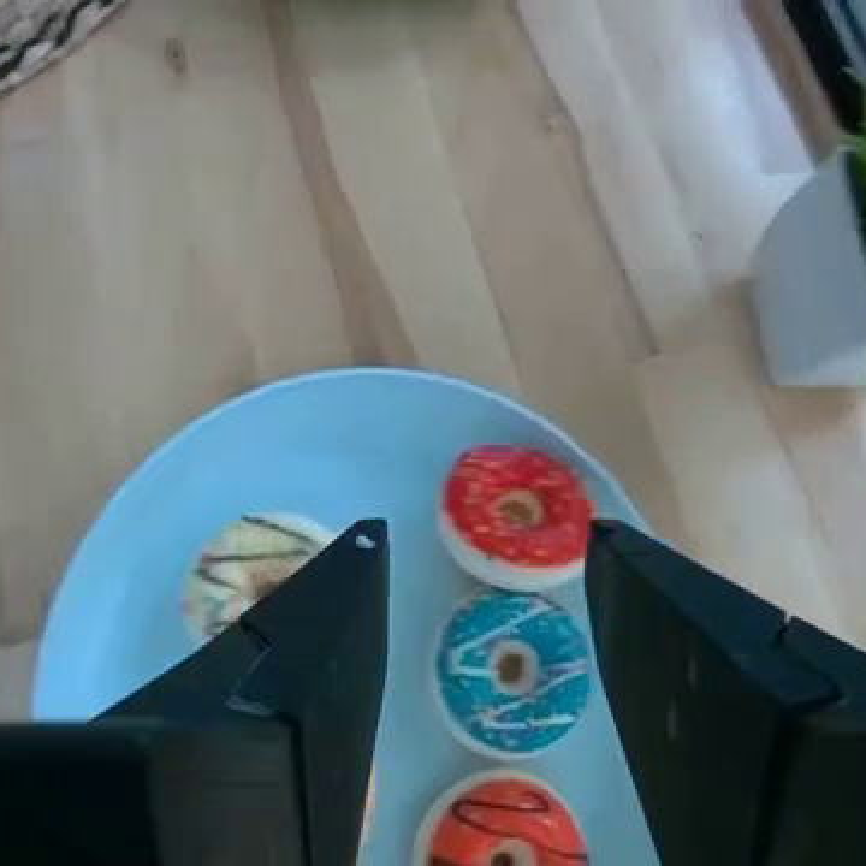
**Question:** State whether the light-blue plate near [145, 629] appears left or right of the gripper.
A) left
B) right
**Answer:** A

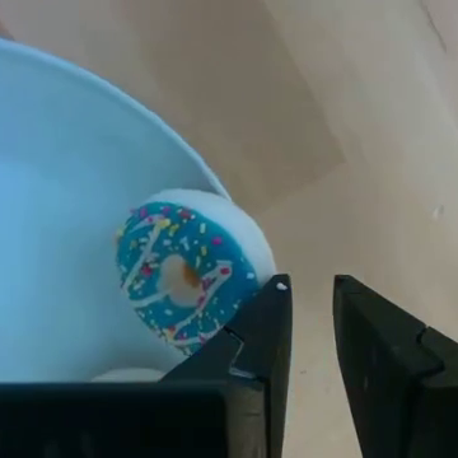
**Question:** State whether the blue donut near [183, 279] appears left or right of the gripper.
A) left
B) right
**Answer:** A

